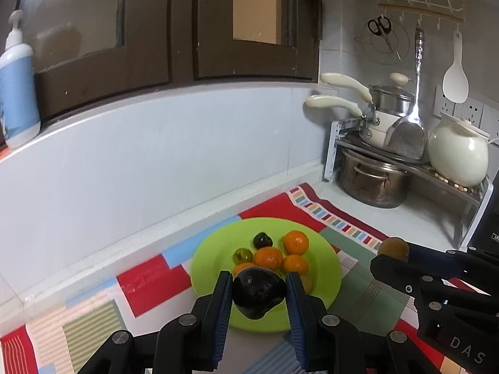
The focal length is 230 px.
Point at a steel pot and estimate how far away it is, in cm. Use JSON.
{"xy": [377, 183], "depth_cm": 45.3}
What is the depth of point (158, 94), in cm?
26.9
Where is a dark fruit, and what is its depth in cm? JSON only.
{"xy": [258, 288], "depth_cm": 10.8}
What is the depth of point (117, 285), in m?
0.284
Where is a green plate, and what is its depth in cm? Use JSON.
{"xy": [213, 257], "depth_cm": 34.2}
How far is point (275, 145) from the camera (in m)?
0.437
